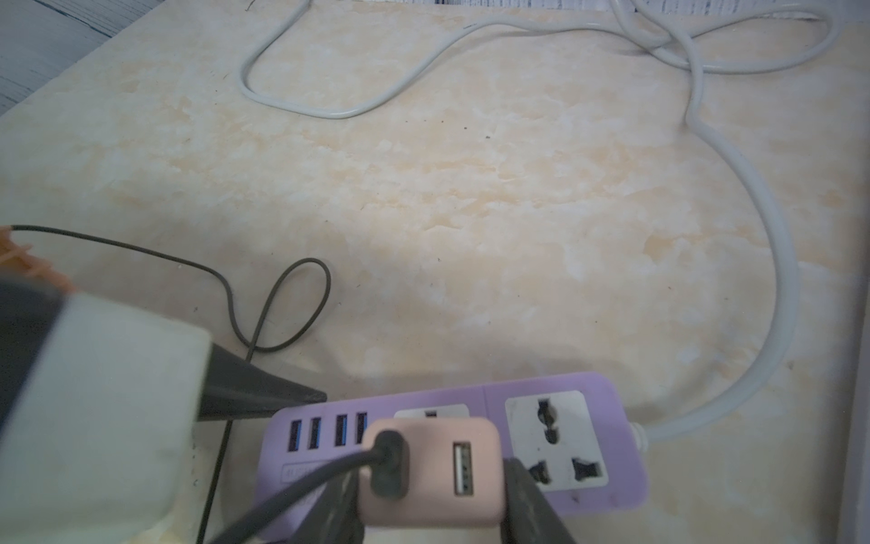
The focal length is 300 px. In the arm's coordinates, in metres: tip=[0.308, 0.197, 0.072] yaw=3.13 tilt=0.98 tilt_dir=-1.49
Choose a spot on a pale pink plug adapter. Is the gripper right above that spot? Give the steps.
Pale pink plug adapter: at (454, 495)
Spot straight below the gripper: (432, 459)
Gap right in the image ≈ 0.009 m
Gap up in the image ≈ -0.008 m
Image right, in the arm's axes = (cos(yaw), sin(yaw)) = (cos(3.13), sin(3.13)) = (-1.000, 0.012)
Image up, in the arm's axes = (-sin(yaw), cos(yaw)) = (-0.012, -1.000)
Move = gap right * image right + gap up * image up = 0.009 * (-1.000, 0.012) + (-0.008) * (-0.012, -1.000) = (-0.009, 0.008) m
New position = tip + move = (0.308, 0.197) + (-0.009, 0.008) = (0.299, 0.205) m
Distance to move = sqrt((-0.009)^2 + 0.008^2) = 0.012 m
Lined up (within 0.02 m)? 0.012 < 0.02, so yes
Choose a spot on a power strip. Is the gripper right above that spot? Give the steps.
Power strip: at (560, 420)
Spot straight below the gripper: (432, 459)
Gap right in the image ≈ 0.047 m
Gap up in the image ≈ 0.013 m
Image right, in the arm's axes = (cos(yaw), sin(yaw)) = (cos(3.13), sin(3.13)) = (-1.000, 0.012)
Image up, in the arm's axes = (-sin(yaw), cos(yaw)) = (-0.012, -1.000)
Move = gap right * image right + gap up * image up = 0.047 * (-1.000, 0.012) + 0.013 * (-0.012, -1.000) = (-0.047, -0.012) m
New position = tip + move = (0.308, 0.197) + (-0.047, -0.012) = (0.261, 0.185) m
Distance to move = sqrt((-0.047)^2 + (-0.012)^2) = 0.049 m
Lined up (within 0.02 m)? 0.049 >= 0.02, so no
